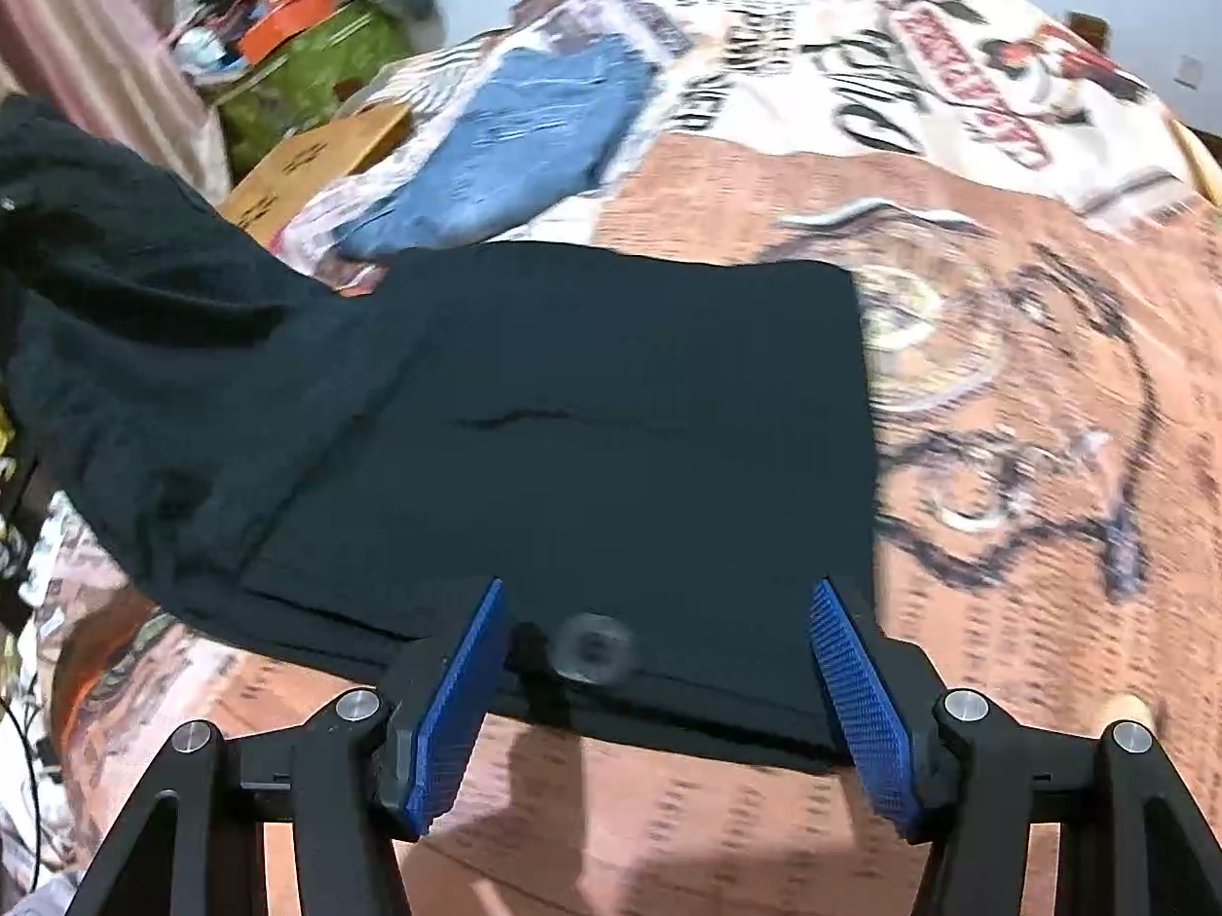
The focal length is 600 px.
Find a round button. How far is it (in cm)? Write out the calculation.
Location: (590, 643)
Edges: (548, 642), (636, 656)
Size in pixels = √((636 - 548)² + (656 - 642)²) = 89 px
Real size ≈ 2.2 cm
Depth = focal length × real size / size in pixels = 600 × 2.2 / 89 = 14.8 cm
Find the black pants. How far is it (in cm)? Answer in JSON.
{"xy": [598, 429], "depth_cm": 19.0}
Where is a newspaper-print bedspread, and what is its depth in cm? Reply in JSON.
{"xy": [1114, 400], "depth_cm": 21.4}
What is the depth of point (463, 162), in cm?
48.3
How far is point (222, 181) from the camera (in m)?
1.269
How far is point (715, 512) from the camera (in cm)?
16.9
